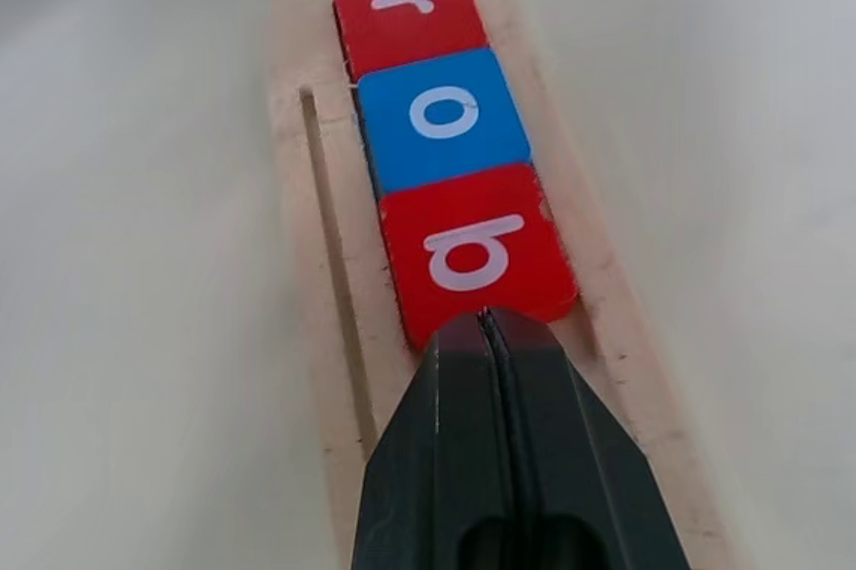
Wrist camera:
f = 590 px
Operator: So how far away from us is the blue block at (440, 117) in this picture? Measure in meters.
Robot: 0.122
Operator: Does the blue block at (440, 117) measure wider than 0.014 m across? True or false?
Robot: True
